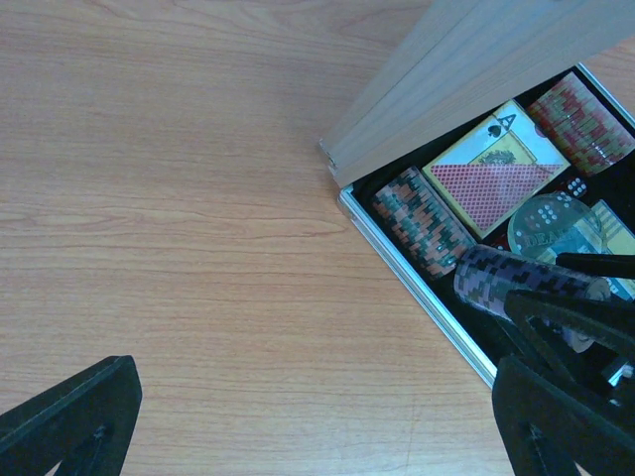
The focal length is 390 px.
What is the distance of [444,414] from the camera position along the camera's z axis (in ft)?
0.871

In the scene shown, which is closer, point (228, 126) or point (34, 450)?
point (34, 450)

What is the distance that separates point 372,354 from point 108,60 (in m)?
0.296

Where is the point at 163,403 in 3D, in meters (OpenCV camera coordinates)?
(-0.100, 0.108, 0.255)

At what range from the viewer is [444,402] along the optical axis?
0.267 m

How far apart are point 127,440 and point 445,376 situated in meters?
0.231

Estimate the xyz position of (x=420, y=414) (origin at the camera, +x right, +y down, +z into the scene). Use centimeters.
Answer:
(7.3, 11.9, 26.4)

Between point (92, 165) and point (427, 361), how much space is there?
27.9cm

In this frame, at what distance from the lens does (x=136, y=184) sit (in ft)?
0.920

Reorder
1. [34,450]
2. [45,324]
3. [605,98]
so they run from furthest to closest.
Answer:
[605,98]
[45,324]
[34,450]

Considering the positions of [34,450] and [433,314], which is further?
[433,314]

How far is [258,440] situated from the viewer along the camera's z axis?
0.255 meters

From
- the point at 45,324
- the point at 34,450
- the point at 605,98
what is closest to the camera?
the point at 34,450

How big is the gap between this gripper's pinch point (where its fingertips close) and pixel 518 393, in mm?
46

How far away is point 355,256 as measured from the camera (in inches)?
11.07

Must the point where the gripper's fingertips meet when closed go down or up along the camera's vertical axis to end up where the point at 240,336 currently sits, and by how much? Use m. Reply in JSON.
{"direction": "down", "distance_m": 0.032}

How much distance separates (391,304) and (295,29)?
0.230 m

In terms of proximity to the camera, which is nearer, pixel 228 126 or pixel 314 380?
pixel 314 380

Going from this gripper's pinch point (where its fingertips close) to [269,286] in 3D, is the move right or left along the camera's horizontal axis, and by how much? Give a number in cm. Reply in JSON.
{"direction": "left", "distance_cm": 3.2}

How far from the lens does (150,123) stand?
0.949 feet

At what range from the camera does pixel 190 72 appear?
0.299 metres

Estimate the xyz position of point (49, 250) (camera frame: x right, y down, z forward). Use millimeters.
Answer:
(-185, 7, 268)

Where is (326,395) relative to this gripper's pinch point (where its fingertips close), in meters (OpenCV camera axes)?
(0.008, 0.071, 0.167)

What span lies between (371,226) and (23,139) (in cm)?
26.0

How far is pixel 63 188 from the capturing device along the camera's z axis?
276 mm

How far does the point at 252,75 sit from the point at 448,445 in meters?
0.305

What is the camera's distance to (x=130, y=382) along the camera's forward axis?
0.091 meters
